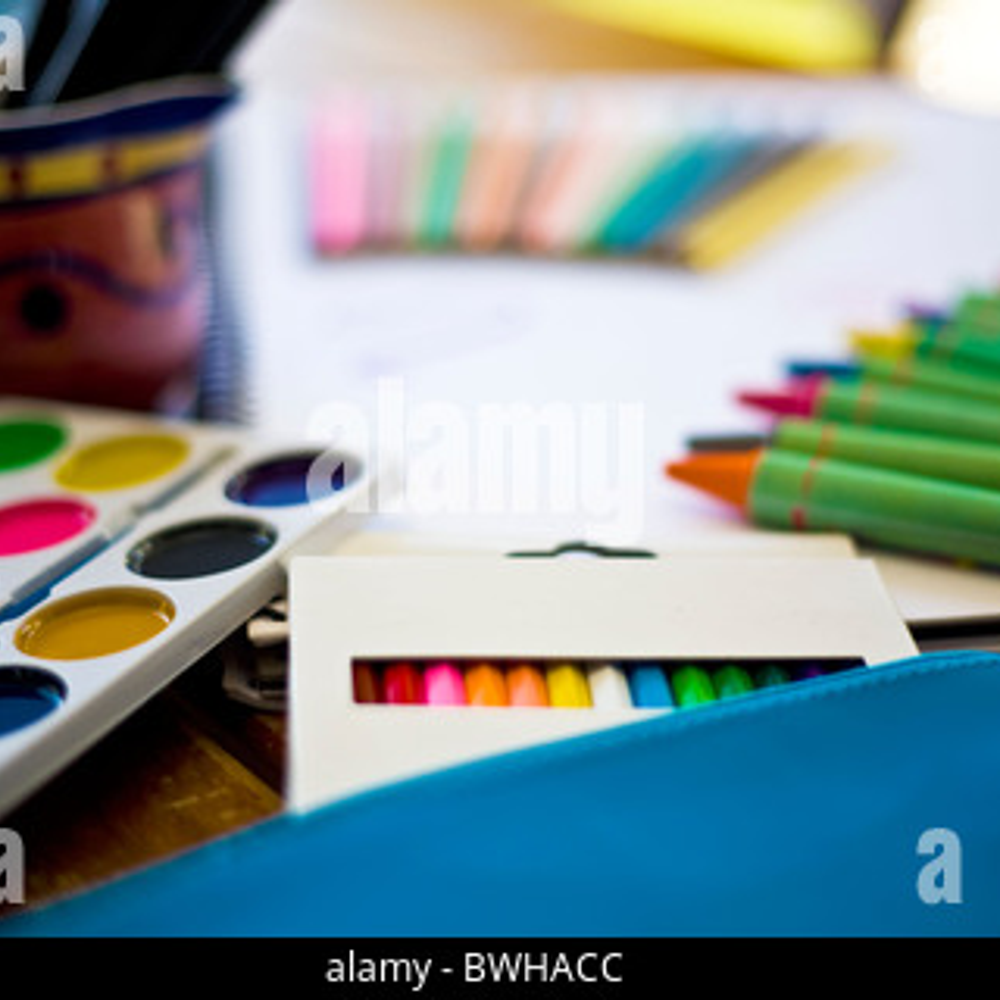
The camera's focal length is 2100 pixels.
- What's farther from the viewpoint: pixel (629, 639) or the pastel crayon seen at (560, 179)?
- The pastel crayon seen at (560, 179)
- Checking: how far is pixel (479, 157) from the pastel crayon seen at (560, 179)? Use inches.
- Roughly 0.9in
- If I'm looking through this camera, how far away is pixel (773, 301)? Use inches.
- Roughly 19.5in
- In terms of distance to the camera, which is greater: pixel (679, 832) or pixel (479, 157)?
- Pixel (479, 157)
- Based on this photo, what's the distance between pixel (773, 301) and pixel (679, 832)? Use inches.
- Roughly 7.6in
